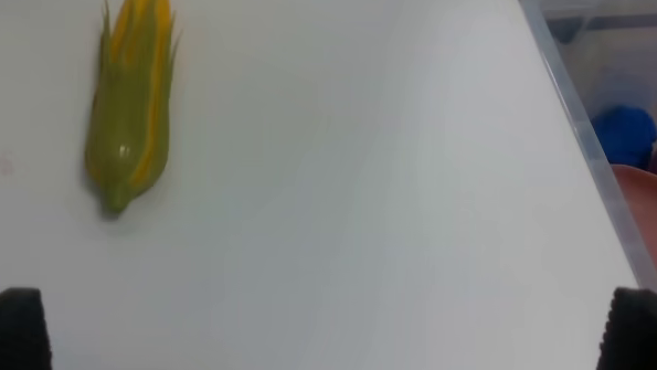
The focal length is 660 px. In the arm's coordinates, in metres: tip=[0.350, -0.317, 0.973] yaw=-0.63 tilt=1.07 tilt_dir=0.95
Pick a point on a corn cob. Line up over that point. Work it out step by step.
Corn cob: pixel (130, 125)
Spot straight below the gripper: below the picture
Offset right in the picture ≈ -0.118 m
Offset up in the picture ≈ 0.232 m
Picture right, in the arm's axes = (cos(yaw), sin(yaw)) = (cos(-0.63), sin(-0.63)) = (0.808, -0.589)
Picture up, in the arm's axes = (-sin(yaw), cos(yaw)) = (0.589, 0.808)
Move = offset right * picture right + offset up * picture up = -0.118 * (0.808, -0.589) + 0.232 * (0.589, 0.808) = (0.041, 0.257) m
New position = tip + move = (0.350, -0.317) + (0.041, 0.257) = (0.391, -0.060) m
Length of the move = sqrt(0.041^2 + 0.257^2) = 0.260 m
Already lined up (within 0.02 m)? 0.260 >= 0.02, so no
